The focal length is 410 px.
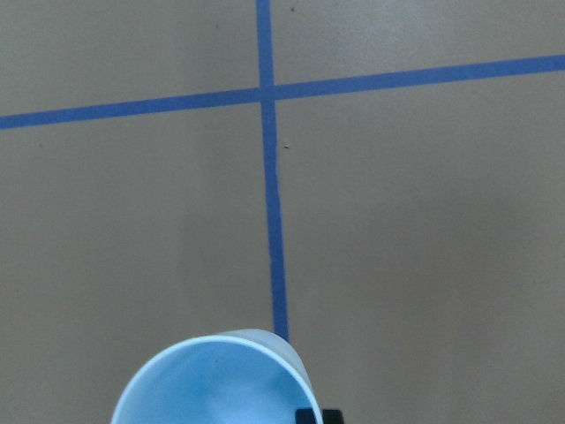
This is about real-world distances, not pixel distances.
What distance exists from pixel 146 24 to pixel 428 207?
0.241 m

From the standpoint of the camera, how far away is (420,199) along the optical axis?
0.874 feet

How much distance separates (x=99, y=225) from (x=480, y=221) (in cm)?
26.5

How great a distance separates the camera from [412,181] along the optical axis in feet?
0.878

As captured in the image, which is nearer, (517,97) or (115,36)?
(517,97)

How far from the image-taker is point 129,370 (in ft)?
0.956

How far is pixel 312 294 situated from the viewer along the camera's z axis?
274 mm

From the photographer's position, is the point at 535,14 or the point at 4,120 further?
the point at 4,120

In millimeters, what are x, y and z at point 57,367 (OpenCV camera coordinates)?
(-166, 116, 300)

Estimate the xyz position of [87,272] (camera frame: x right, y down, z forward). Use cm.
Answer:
(-14.4, 4.6, 30.0)

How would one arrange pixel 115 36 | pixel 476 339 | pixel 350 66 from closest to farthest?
pixel 476 339, pixel 350 66, pixel 115 36

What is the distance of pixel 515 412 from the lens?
0.824ft

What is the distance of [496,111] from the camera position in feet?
0.859

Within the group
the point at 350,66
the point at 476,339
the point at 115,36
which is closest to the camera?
the point at 476,339

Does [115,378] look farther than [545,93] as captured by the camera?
Yes

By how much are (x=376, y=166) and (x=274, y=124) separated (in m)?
0.076

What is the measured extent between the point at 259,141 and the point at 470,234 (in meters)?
0.152

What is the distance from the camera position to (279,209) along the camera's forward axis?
0.919ft

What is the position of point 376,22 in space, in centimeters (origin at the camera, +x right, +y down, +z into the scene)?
(6.4, -12.7, 27.6)

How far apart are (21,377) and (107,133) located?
0.194m

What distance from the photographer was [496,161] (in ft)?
0.854

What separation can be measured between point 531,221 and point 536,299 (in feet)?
0.159

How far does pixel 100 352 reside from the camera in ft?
0.969
